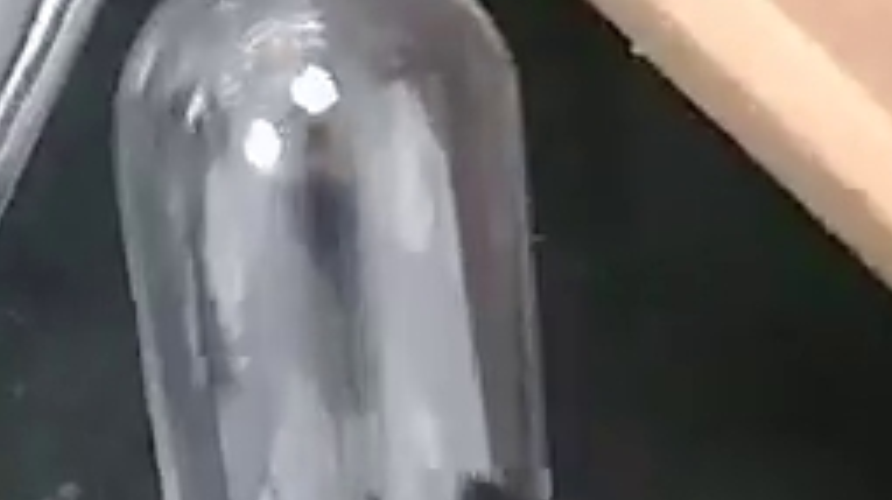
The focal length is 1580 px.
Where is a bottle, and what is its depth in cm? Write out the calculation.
Pixel: (316, 96)
Endpoints: (145, 360), (531, 325)
Apparent size = sqrt((531 - 145)^2 + (360 - 325)^2) = 388 px
True size ≈ 4.0 cm
Depth = focal length * true size / apparent size = 1580 * 4.0 / 388 = 16.3 cm
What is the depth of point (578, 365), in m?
0.199
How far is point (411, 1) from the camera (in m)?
0.155
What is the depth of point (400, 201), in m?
0.153
